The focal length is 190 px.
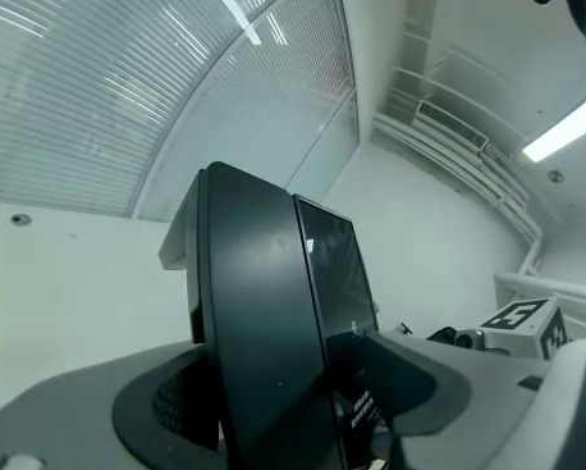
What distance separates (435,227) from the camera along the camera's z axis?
2.388 metres

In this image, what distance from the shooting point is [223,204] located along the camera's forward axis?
9.5 centimetres

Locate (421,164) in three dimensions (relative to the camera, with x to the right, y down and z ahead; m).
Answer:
(1.912, -1.064, 2.497)

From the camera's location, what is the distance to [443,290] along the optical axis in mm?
2274

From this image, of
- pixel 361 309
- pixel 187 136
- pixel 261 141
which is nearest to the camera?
pixel 361 309

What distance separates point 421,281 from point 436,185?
142.7 centimetres

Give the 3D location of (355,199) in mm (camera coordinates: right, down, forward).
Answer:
(867, -505, 2615)

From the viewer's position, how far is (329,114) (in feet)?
5.034

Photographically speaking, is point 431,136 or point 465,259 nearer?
point 431,136

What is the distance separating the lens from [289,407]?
0.074m

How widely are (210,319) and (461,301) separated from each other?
3.394 metres

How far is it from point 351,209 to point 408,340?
2.660 meters

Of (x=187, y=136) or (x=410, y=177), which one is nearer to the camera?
(x=187, y=136)

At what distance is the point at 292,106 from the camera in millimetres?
1150

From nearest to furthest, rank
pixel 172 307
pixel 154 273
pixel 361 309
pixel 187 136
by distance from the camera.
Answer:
1. pixel 361 309
2. pixel 172 307
3. pixel 154 273
4. pixel 187 136

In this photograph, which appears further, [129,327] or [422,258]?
[422,258]

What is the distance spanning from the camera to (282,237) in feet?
0.355

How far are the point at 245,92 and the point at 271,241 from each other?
104.7cm

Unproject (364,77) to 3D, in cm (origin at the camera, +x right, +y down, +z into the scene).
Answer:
(67.6, -151.3, 150.5)

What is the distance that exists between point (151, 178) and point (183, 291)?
495mm

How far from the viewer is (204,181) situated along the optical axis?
0.097 meters

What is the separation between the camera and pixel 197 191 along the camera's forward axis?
0.097 metres

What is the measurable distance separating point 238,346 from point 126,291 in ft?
1.790
